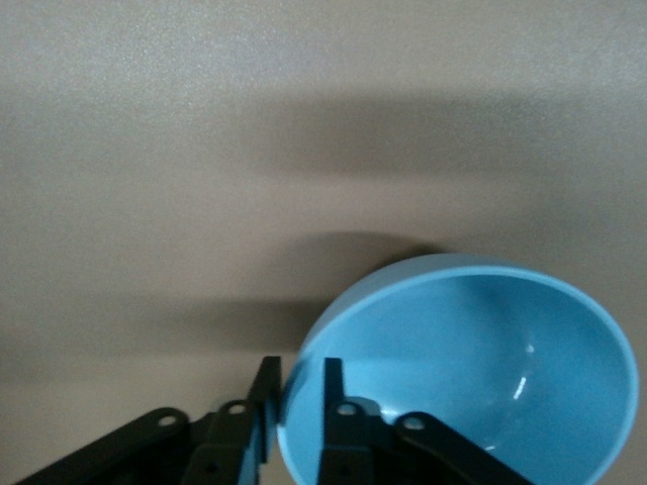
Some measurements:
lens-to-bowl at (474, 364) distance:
183mm.
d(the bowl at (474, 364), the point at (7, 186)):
224mm.
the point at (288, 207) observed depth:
174mm.
